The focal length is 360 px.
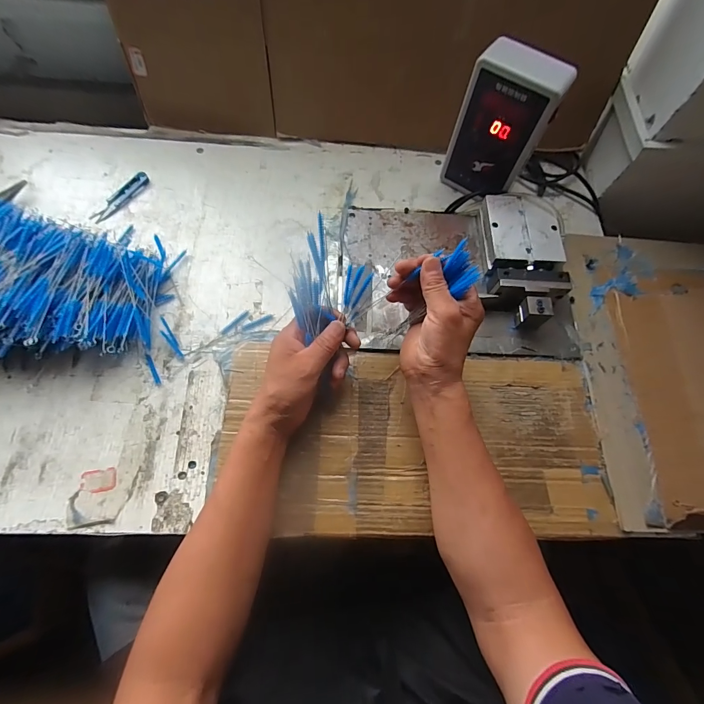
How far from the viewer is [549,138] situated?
1.949ft

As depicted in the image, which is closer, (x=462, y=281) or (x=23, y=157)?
(x=462, y=281)

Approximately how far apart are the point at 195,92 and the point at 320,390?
0.540 meters

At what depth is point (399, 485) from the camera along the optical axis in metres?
0.408

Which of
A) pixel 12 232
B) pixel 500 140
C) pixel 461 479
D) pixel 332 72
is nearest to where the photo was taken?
pixel 461 479

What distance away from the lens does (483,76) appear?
43.7 cm

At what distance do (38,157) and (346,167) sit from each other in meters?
0.493

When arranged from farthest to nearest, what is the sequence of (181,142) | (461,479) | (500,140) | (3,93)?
(3,93), (181,142), (500,140), (461,479)

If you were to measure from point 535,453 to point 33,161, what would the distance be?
85.4 cm

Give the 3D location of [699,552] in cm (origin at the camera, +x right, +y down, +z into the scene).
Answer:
(60.9, 35.2, 63.1)

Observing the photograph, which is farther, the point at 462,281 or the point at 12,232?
the point at 12,232

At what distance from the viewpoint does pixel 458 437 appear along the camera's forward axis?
0.349 metres

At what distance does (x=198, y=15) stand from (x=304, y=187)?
0.881ft

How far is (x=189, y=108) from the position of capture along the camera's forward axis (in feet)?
1.975

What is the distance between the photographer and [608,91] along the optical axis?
54.3 cm

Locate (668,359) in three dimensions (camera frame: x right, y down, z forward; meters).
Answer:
(0.430, 0.010, 0.489)

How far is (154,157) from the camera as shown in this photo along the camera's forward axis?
23.01 inches

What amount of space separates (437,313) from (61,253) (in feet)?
1.438

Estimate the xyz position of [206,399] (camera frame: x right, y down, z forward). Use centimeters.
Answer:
(-17.7, 5.8, 43.8)

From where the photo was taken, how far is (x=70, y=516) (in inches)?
15.11

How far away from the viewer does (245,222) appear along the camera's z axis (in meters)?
0.548

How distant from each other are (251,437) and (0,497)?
0.941 ft
